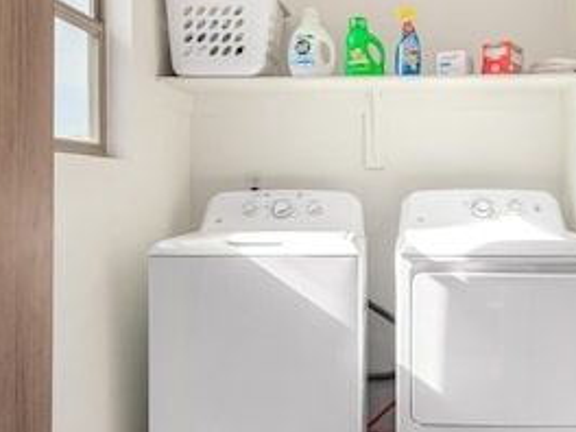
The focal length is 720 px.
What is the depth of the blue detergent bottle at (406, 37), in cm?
276.0
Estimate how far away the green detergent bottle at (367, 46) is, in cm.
278.3
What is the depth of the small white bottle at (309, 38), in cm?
276.0
